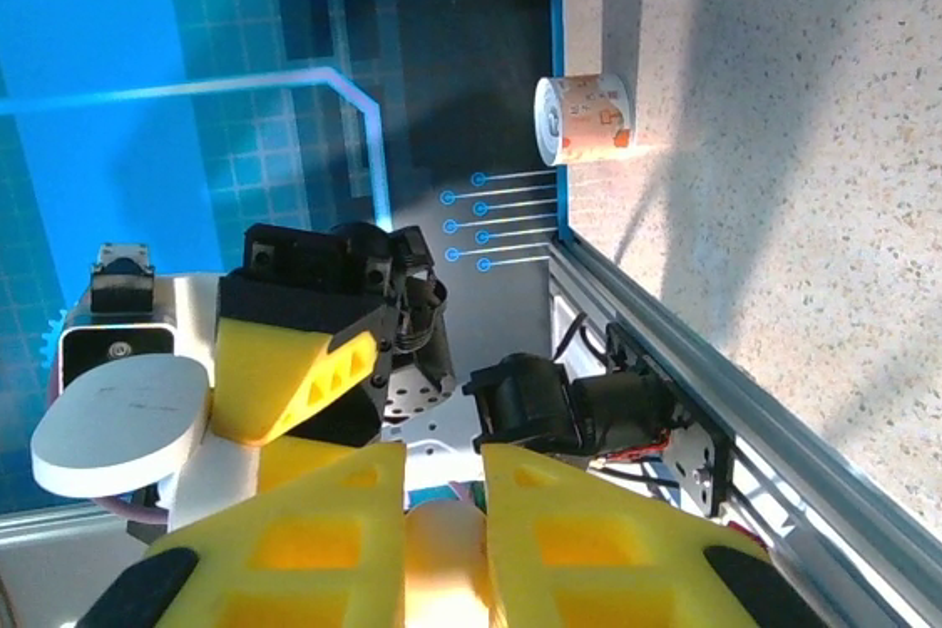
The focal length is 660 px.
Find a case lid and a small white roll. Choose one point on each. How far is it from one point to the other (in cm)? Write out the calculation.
Case lid: at (119, 412), depth ≈ 17.0 cm
Small white roll: at (583, 118), depth ≈ 52.6 cm
Gap in the image plane ≈ 24.3 cm
Depth gap = 52.6 - 17.0 = 35.6 cm
Straight-line distance = √(gap in the image plane² + depth gap²) = √(24.3² + 35.6²) = 43.1 cm
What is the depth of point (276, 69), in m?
0.732
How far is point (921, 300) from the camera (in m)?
0.266
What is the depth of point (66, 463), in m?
0.155
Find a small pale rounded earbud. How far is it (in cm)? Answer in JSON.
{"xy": [440, 556], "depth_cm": 9.1}
